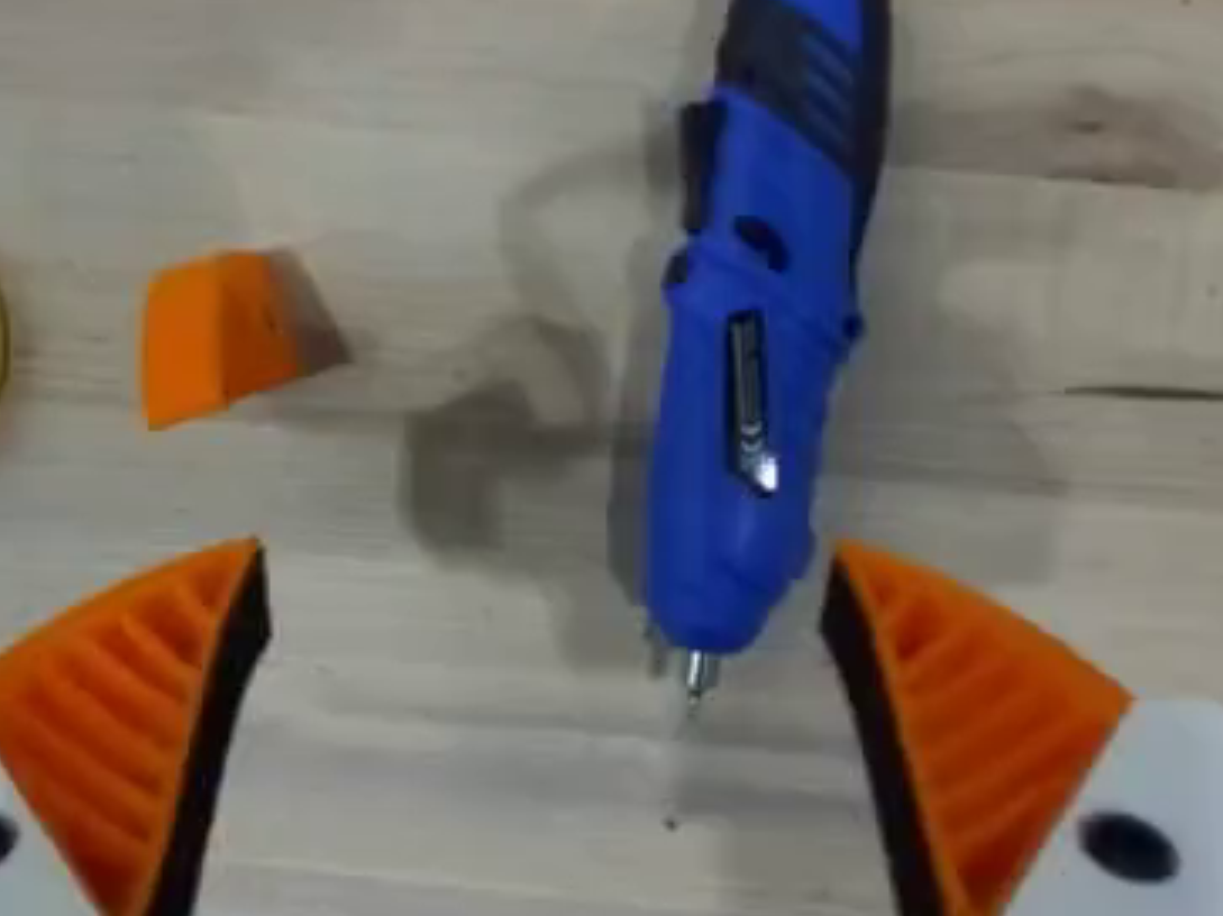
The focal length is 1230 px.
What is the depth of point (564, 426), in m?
0.377
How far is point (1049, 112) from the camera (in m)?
0.354
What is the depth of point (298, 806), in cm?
40.5
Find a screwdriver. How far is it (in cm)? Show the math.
Pixel: (759, 311)
Endpoints: (661, 290), (859, 311)
Apparent size = √((859 - 661)² + (311 - 290)²) = 199 px
True size ≈ 5.4 cm
Depth = focal length · true size / apparent size = 1230 · 5.4 / 199 = 33.4 cm
